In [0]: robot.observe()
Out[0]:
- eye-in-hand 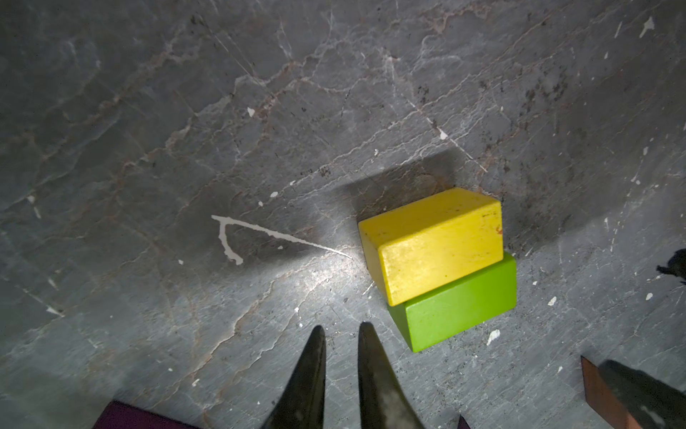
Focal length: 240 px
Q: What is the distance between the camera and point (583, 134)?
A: Around 5.6 inches.
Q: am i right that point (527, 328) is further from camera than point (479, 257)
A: yes
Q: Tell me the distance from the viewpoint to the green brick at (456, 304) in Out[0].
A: The green brick at (456, 304) in Out[0] sits about 4.4 inches away.
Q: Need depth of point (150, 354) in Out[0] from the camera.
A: Around 4.5 inches.
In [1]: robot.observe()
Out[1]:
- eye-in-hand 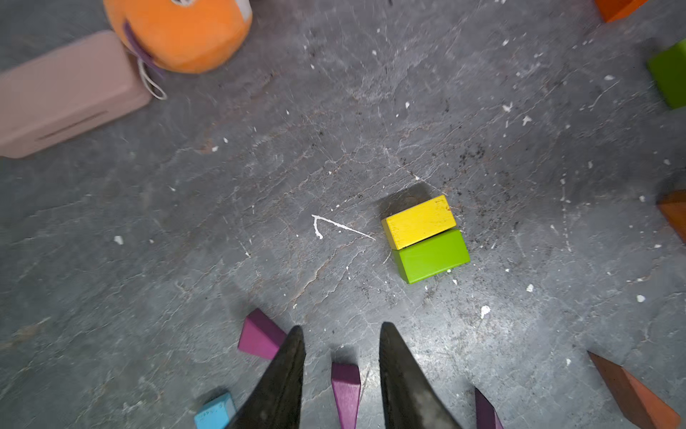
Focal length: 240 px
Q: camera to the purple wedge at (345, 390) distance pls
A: 7.9 inches, roughly.
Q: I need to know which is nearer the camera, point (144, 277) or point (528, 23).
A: Closer: point (144, 277)
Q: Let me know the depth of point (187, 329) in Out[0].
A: 4.6 inches or so.
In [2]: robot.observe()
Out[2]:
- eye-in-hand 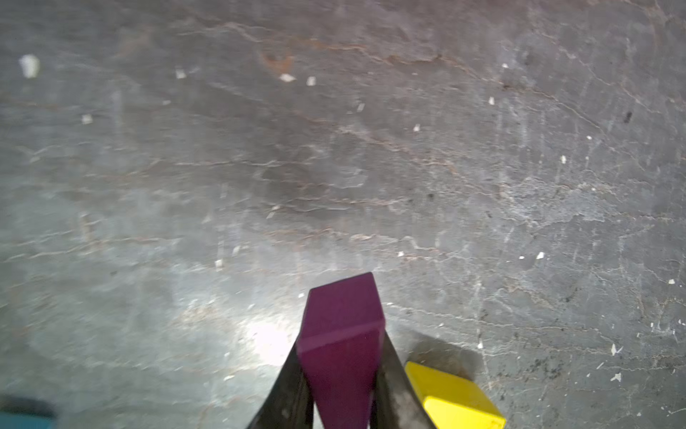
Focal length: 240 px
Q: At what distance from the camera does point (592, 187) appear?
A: Maybe 7.2 inches.
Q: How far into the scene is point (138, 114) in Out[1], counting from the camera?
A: That's 10.3 inches.
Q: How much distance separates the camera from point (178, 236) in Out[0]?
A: Roughly 4.1 inches from the viewpoint.
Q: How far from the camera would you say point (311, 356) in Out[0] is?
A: I'd estimate 3.0 inches.
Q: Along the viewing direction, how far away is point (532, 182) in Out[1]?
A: Looks like 10.0 inches.
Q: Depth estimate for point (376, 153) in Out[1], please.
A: It's about 10.1 inches away.
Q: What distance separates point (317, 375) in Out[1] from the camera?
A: About 9.0 inches.
